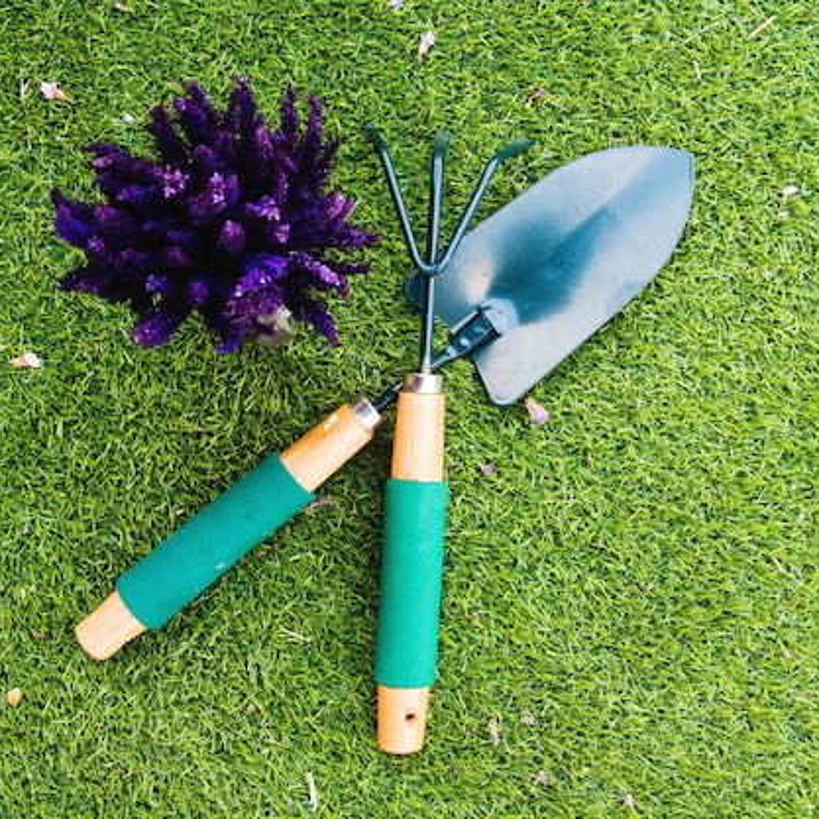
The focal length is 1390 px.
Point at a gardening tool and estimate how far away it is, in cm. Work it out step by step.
Pixel: (419, 486)
Edges: (401, 751), (436, 138)
Span in the image = sqrt((436 - 401)^2 + (751 - 138)^2) = 614 px
Real span ≈ 24.1 cm
Depth = focal length * real span / span in the image = 1390 * 24.1 / 614 = 54.6 cm
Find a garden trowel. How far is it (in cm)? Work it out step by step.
Pixel: (484, 313)
Edges: (107, 655), (678, 154)
Span in the image = sqrt((678 - 107)^2 + (655 - 154)^2) = 760 px
Real span ≈ 31.3 cm
Depth = focal length * real span / span in the image = 1390 * 31.3 / 760 = 57.2 cm
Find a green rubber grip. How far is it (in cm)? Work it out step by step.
Pixel: (411, 584)
Edges: (405, 686), (417, 482)
Span in the image = sqrt((417 - 405)^2 + (686 - 482)^2) = 204 px
Real span ≈ 8.1 cm
Depth = focal length * real span / span in the image = 1390 * 8.1 / 204 = 55.2 cm
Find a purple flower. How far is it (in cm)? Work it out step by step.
Pixel: (217, 222)
Edges: (63, 238), (350, 207)
Span in the image = sqrt((350 - 63)^2 + (238 - 207)^2) = 289 px
Real span ≈ 10.5 cm
Depth = focal length * real span / span in the image = 1390 * 10.5 / 289 = 50.5 cm
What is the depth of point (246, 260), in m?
0.499
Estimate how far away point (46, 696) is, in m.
0.592
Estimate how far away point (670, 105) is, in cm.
59.4
